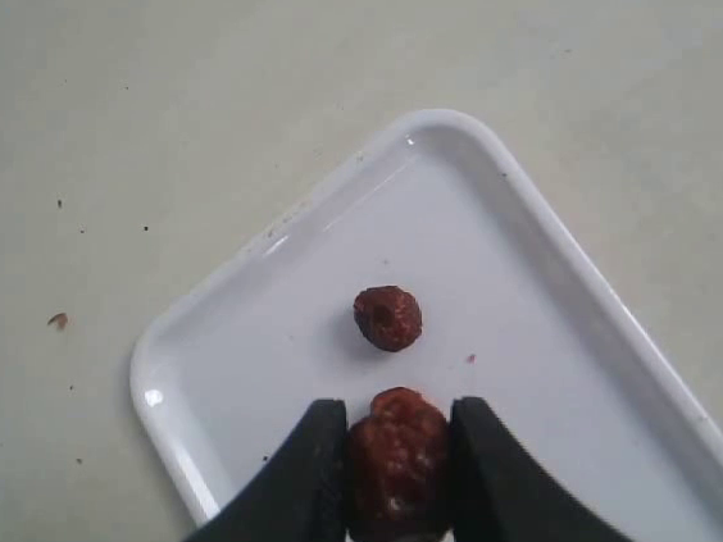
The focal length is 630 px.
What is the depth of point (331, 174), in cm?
25.7
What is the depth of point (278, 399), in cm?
27.0
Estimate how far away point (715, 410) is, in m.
0.21
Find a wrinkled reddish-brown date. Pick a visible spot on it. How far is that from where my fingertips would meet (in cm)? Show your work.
Where the fingertips would meet: at (400, 447), depth ≈ 12.0 cm
Wrinkled reddish-brown date: at (399, 445), depth ≈ 10.3 cm
Forward = object depth − fingertip depth = 10.3 − 12.0 = -1.7 cm
Right of the fingertips ≈ 0.0 cm
Down from the fingertips ≈ -0.5 cm
Straight-line distance = √(forward² + right² + down²) = √((-1.7)² + 0.0² + (-0.5)²) = 1.8 cm
